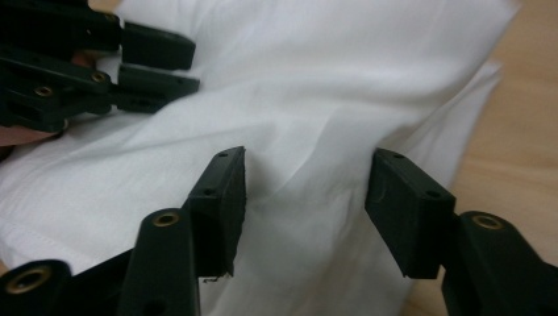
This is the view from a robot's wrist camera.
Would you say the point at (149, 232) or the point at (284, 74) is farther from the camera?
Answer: The point at (284, 74).
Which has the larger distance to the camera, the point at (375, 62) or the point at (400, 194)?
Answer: The point at (375, 62).
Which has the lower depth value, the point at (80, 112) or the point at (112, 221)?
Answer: The point at (112, 221).
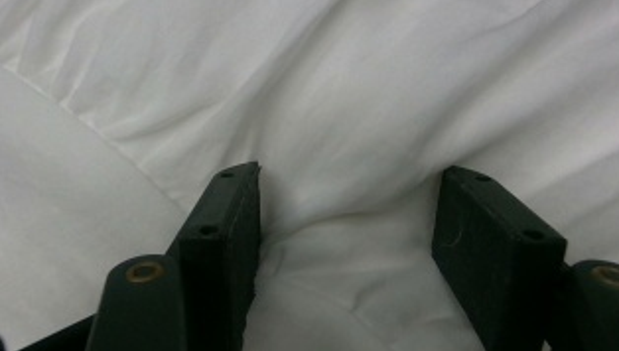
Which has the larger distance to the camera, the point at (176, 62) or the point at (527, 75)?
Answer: The point at (176, 62).
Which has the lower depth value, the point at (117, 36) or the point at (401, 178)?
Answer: The point at (401, 178).
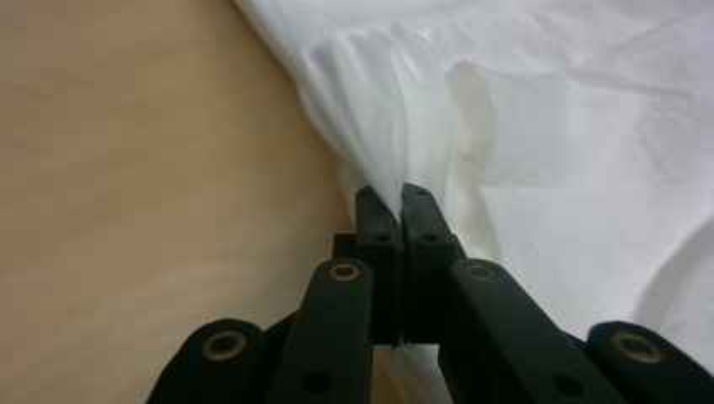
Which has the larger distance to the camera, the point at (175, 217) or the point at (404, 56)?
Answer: The point at (404, 56).
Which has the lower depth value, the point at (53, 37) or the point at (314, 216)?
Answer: The point at (314, 216).
